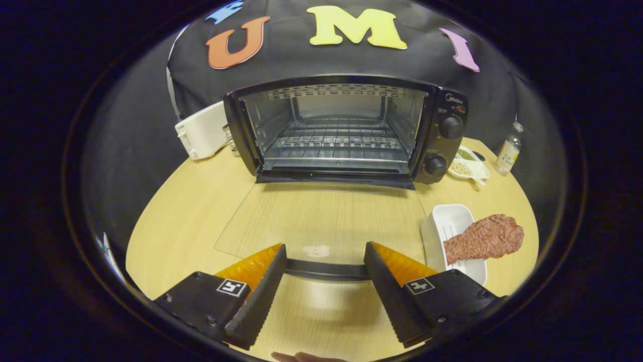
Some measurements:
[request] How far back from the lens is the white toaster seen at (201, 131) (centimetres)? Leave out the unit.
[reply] 33.1
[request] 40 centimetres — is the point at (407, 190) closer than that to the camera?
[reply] yes
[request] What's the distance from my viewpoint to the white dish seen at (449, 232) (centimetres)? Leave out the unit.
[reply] 17.0
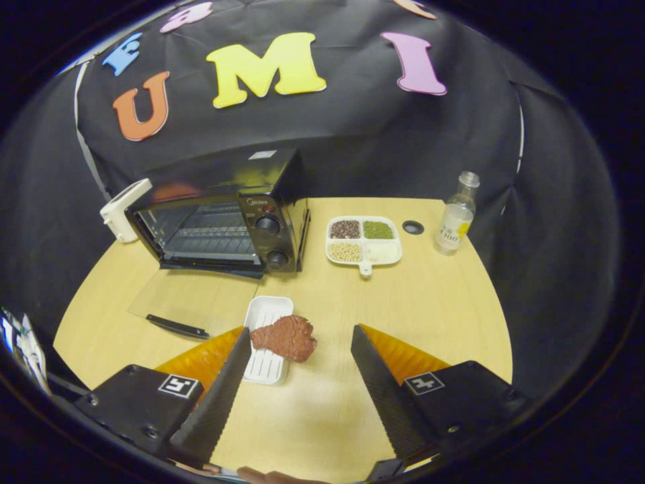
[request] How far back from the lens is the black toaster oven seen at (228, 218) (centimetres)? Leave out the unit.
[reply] 47.2
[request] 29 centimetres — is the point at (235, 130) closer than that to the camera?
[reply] no
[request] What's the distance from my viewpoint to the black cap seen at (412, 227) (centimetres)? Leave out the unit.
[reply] 46.6
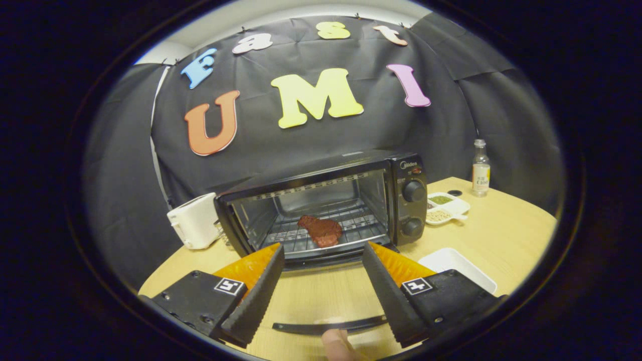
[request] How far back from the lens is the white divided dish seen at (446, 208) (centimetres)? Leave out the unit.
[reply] 31.5
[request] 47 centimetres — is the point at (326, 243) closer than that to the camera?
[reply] yes
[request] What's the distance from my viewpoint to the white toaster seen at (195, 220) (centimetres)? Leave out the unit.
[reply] 34.9
